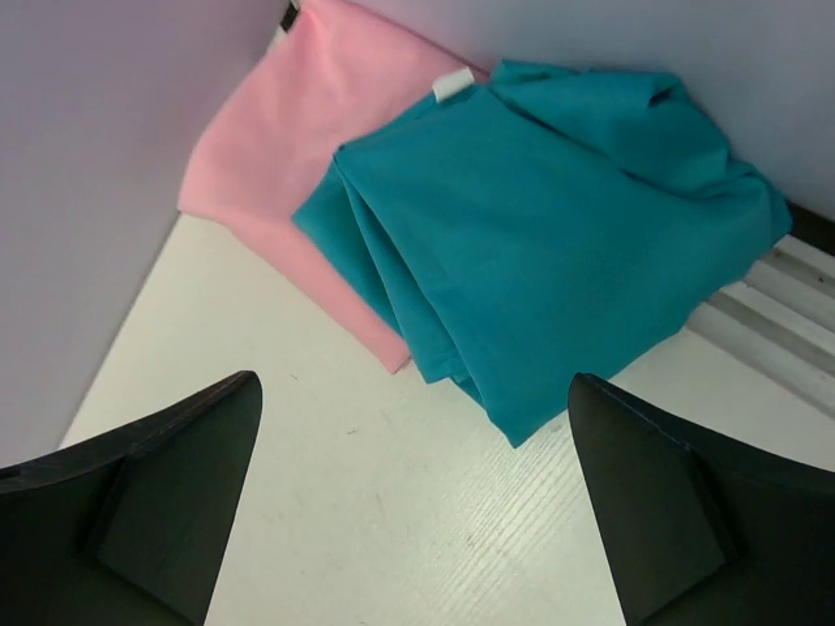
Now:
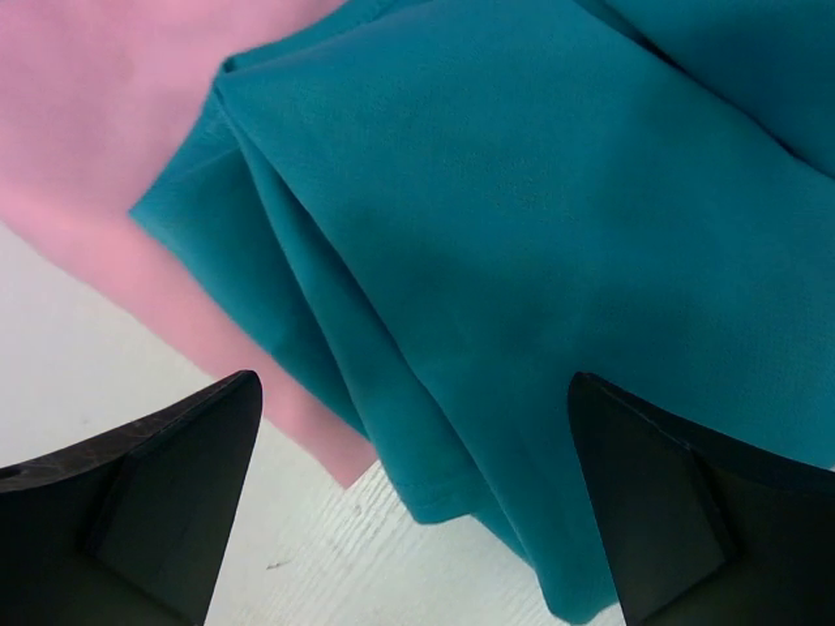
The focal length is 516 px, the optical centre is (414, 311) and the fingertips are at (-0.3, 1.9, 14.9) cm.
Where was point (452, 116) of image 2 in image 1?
[448, 163]
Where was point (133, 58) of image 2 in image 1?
[296, 145]
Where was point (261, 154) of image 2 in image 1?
[354, 185]
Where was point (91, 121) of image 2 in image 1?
[275, 176]
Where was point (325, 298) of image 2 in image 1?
[383, 260]
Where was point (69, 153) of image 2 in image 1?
[264, 190]
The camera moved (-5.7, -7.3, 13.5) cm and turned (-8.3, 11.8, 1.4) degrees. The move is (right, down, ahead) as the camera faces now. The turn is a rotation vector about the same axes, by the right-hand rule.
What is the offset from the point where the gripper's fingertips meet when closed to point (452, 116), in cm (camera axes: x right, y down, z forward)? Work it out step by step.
Match in image 1: (448, 163)
Lens distortion: small
Without the rotation = (448, 163) rotated by (8.3, -11.8, -1.4) degrees = (335, 77)
Parallax in x = 335 − 452 = -117 px
Pixels from centre = 335 − 414 = -79 px
Depth = (focal length × move right − pixels from centre × move ahead) / parallax = (516 × (-5.7) − (-79) × 13.5) / (-117) = (-2941.2 − (-1066.5)) / (-117) = -1874.7 / (-117) = 16.0 cm
Right of the camera = (x − centre x) × depth / focal length = (452 − 414) × 16.0 / 516 = 1.2 cm
Down from the camera = (y − centre y) × depth / focal length = (116 − 311) × 16.0 / 516 = -6.0 cm
From the fingertips = (right, down, depth) − fingertips = (1.2, -6.0, 16.0) − (-0.3, 1.9, 14.9) = (1.5, -7.9, 1.1) cm
Between the fingers? no
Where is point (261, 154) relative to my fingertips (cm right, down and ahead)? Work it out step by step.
Match in image 1: (354, 185)
Lens distortion: small
Without the rotation = (354, 185) rotated by (8.3, -11.8, -1.4) degrees = (232, 97)
Parallax in y = 97 − 154 = -57 px
Pixels from centre = 97 − 311 = -214 px
Depth = (focal length × move down − pixels from centre × move ahead) / parallax = (516 × (-7.3) − (-214) × 13.5) / (-57) = (-3766.8 − (-2889)) / (-57) = -877.8 / (-57) = 15.4 cm
Right of the camera = (x − centre x) × depth / focal length = (261 − 414) × 15.4 / 516 = -4.6 cm
Down from the camera = (y − centre y) × depth / focal length = (154 − 311) × 15.4 / 516 = -4.7 cm
From the fingertips = (right, down, depth) − fingertips = (-4.6, -4.7, 15.4) − (-0.3, 1.9, 14.9) = (-4.3, -6.6, 0.5) cm
Between the fingers? no
